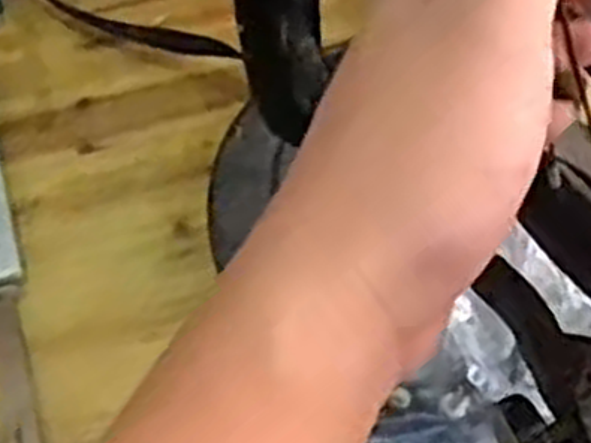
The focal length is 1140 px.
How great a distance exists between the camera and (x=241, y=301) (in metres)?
0.219

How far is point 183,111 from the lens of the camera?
0.771 m

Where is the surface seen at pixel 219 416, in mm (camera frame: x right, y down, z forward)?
(-14, 36, 215)

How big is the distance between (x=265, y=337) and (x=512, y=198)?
5.5 cm

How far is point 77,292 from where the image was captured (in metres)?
0.729

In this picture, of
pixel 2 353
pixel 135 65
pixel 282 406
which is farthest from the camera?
pixel 135 65

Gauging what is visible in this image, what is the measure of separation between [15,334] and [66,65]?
0.200m

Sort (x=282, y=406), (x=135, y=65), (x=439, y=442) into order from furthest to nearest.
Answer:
1. (x=135, y=65)
2. (x=439, y=442)
3. (x=282, y=406)

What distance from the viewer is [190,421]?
21.4cm

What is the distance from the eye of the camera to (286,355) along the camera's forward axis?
218 mm

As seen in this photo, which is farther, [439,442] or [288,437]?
[439,442]

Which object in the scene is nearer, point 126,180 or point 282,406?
point 282,406

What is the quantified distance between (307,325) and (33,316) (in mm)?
529

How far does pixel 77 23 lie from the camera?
2.704 feet

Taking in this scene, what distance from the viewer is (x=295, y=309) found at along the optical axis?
219 millimetres

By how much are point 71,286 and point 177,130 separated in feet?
0.397

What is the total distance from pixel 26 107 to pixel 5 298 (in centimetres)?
14.9

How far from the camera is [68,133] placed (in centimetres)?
79.1

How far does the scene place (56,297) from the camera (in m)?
0.727

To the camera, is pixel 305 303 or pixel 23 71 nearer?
pixel 305 303

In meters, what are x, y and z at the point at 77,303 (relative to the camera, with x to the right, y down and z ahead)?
(-0.133, 0.050, 0.728)

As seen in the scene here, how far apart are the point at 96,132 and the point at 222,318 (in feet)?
1.923

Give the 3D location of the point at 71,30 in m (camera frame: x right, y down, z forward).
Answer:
(-0.157, -0.135, 0.825)
